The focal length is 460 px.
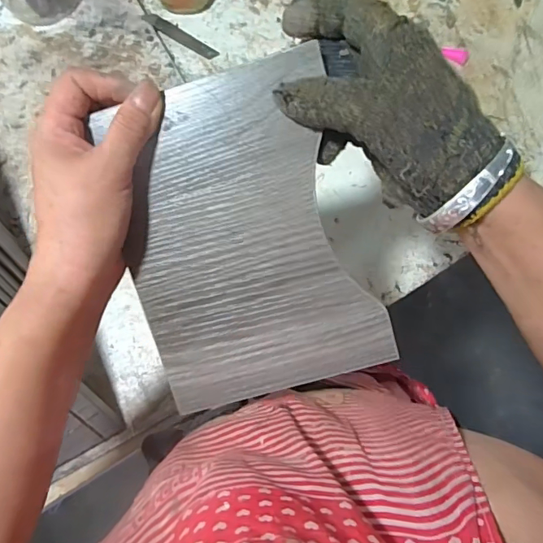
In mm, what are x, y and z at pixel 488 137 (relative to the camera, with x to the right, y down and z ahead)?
(106, -66, 226)

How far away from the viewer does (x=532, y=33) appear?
56.6cm

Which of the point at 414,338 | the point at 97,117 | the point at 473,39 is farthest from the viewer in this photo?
the point at 414,338

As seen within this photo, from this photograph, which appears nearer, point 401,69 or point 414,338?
point 401,69

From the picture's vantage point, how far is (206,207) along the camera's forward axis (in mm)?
274

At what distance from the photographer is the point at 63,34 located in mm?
576

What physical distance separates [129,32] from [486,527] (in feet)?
2.020

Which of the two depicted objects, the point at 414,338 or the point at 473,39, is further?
the point at 414,338

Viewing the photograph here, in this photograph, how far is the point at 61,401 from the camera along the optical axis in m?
0.273

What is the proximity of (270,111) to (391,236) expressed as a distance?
289mm

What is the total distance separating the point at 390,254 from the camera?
50.8 cm

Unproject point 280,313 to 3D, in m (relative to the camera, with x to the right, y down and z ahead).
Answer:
(0.006, 0.026, 0.287)

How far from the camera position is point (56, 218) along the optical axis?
0.242 m

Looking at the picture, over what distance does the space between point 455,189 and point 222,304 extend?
147 mm

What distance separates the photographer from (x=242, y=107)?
26.2 centimetres

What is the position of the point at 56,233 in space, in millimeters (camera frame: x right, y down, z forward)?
(-113, -20, 243)

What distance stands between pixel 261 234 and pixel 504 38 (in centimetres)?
48.6

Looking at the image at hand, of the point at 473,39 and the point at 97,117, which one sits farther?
the point at 473,39

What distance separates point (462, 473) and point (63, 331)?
0.217 meters

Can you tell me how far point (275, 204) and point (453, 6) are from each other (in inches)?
18.92

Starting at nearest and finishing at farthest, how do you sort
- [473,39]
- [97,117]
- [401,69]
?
1. [401,69]
2. [97,117]
3. [473,39]

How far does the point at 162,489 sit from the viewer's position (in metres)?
0.236

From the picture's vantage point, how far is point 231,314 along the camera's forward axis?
0.287 metres
